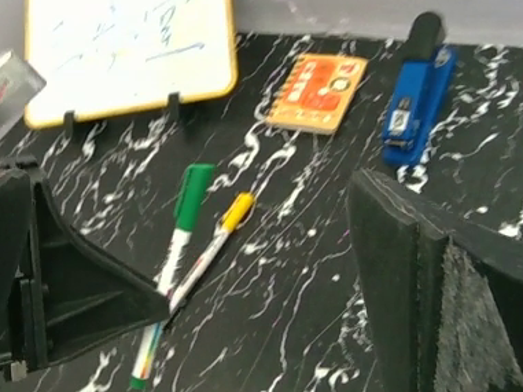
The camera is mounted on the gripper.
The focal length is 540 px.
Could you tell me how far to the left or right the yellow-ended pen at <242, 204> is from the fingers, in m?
0.034 m to the right
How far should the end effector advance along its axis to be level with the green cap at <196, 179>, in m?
~0.096 m
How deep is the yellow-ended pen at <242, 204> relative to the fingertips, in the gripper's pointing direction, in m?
~0.177 m
